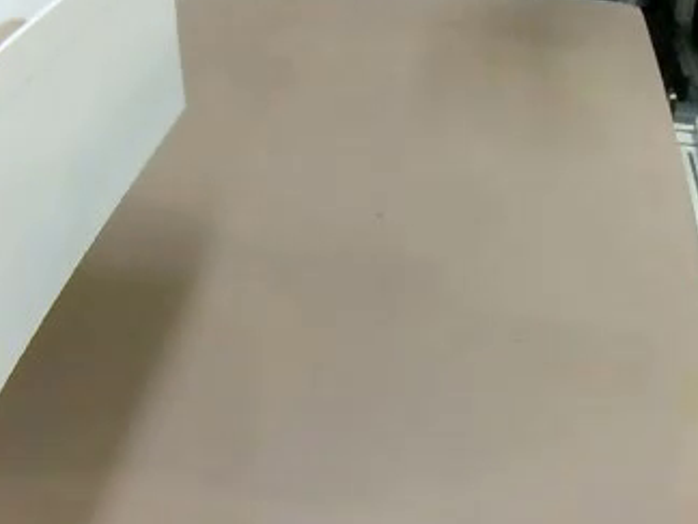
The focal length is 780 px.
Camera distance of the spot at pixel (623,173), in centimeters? 68.4 centimeters from the camera.
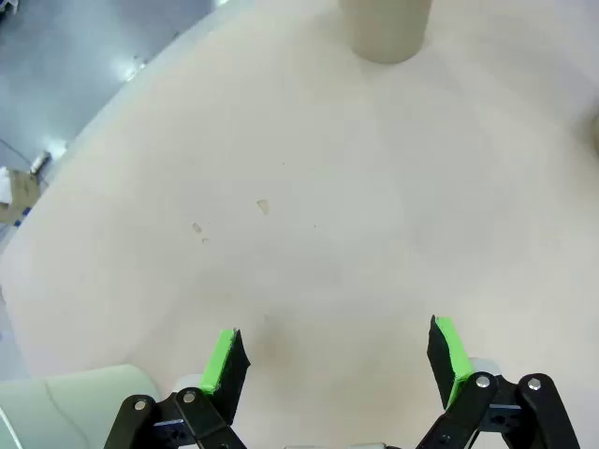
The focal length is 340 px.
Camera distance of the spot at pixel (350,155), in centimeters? 25.6 centimeters from the camera.
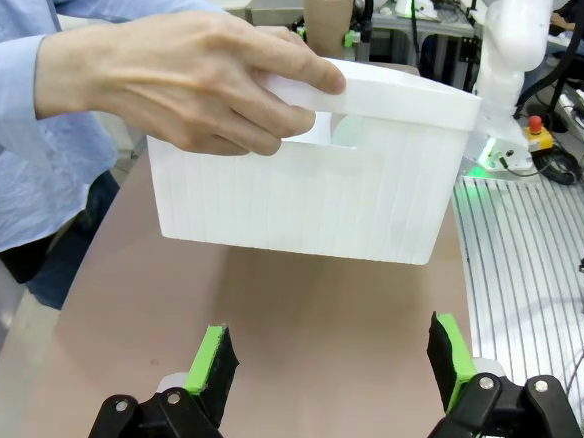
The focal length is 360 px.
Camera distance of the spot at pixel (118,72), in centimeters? 17.2 centimeters from the camera.
